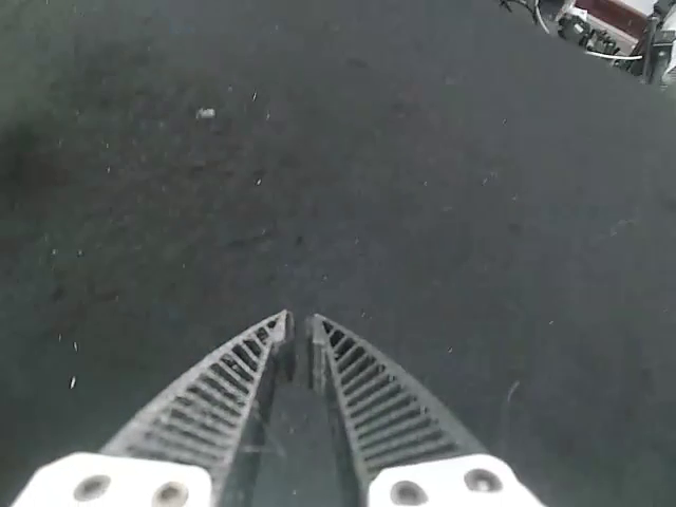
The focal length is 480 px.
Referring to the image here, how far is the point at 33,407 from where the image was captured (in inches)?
9.84

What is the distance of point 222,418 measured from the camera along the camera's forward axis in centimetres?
8.7

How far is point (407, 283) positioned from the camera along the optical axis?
0.303 meters

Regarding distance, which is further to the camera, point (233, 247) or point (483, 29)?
point (483, 29)

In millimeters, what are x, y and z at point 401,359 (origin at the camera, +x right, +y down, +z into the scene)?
(42, 67, 286)

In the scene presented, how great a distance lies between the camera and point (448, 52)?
0.376 m

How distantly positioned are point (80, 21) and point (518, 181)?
0.331m

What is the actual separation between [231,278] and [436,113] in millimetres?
191

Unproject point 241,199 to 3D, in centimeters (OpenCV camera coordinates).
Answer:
(-5.9, -3.1, 30.9)

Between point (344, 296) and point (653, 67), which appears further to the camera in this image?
point (653, 67)

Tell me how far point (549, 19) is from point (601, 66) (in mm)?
1016

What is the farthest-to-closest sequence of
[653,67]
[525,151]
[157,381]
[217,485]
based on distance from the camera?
[653,67], [525,151], [157,381], [217,485]

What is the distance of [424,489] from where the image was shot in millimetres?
75

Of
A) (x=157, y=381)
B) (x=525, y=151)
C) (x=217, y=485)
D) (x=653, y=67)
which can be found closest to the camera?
(x=217, y=485)

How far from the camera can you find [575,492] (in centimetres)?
27.2

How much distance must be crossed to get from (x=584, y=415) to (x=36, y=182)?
1.180 ft

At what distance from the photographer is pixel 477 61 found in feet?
1.234

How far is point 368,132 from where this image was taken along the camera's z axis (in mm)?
339

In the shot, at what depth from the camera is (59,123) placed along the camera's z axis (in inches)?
12.21

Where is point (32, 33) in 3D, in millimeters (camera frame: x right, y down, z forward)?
(-209, -149, 333)

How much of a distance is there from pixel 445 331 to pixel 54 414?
222 mm

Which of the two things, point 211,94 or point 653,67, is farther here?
point 653,67
